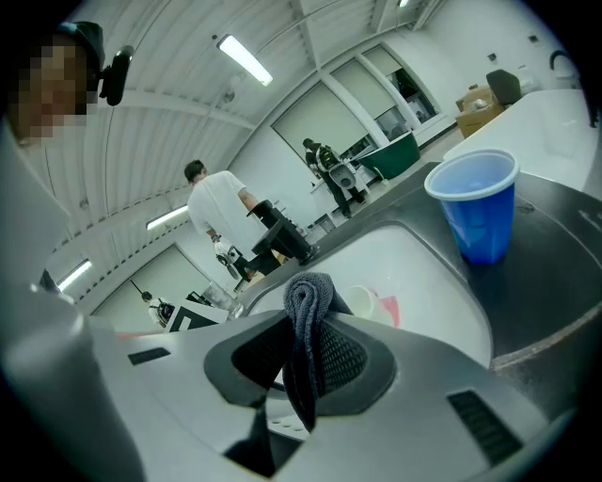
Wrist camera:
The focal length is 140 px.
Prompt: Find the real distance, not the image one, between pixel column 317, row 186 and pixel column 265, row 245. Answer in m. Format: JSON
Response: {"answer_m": 2.8}

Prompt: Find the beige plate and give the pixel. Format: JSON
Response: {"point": null}

